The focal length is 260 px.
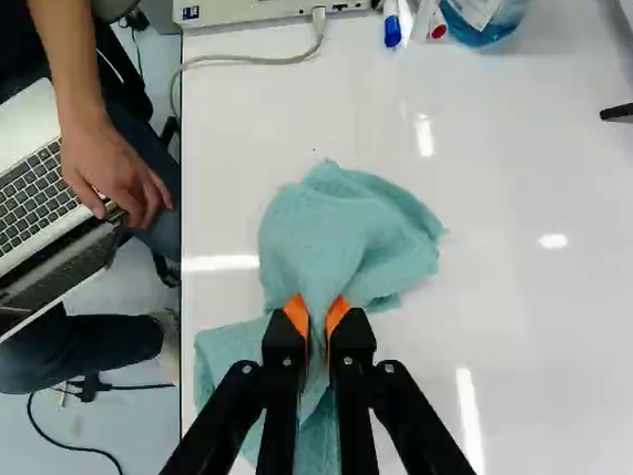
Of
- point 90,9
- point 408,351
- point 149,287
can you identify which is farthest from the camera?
point 149,287

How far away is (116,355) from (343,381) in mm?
725

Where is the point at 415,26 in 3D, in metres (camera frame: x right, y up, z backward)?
(0.104, 0.223, -0.293)

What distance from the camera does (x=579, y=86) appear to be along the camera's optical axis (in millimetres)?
290

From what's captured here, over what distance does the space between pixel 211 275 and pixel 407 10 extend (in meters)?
0.364

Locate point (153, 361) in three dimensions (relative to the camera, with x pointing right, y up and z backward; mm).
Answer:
(-582, -444, -908)

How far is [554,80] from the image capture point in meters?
0.292

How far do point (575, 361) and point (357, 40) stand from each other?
0.383m

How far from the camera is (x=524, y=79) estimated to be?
0.293 metres

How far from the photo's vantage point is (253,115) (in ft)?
0.933

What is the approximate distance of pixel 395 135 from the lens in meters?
0.278

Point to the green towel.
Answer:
(347, 227)

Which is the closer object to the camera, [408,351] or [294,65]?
[408,351]

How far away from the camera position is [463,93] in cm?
28.9

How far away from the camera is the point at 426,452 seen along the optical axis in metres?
0.085

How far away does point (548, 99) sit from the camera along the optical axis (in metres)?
0.287

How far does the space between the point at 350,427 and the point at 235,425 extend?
0.158 ft

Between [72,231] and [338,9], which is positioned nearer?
[338,9]
